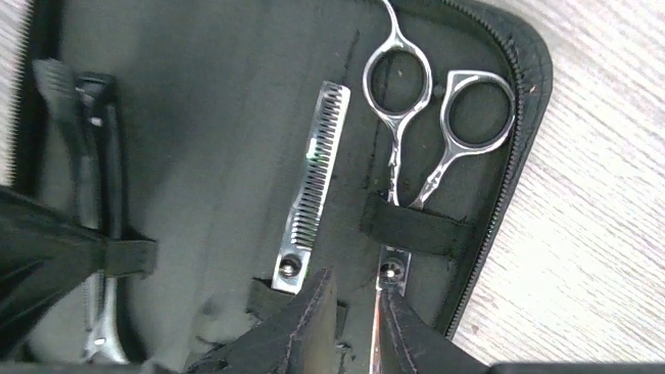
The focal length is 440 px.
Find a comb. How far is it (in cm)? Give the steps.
Pixel: (333, 99)
Edges: (285, 292), (338, 85)
Size in pixels = sqrt((338 - 285)^2 + (292 - 85)^2) = 214 px
Real size ≈ 8.4 cm
Depth = focal length * real size / size in pixels = 440 * 8.4 / 214 = 17.3 cm
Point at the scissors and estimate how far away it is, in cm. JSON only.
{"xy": [393, 265], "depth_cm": 17.3}
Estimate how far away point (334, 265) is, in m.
0.178
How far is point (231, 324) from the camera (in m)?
0.192
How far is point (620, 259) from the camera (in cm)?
17.5
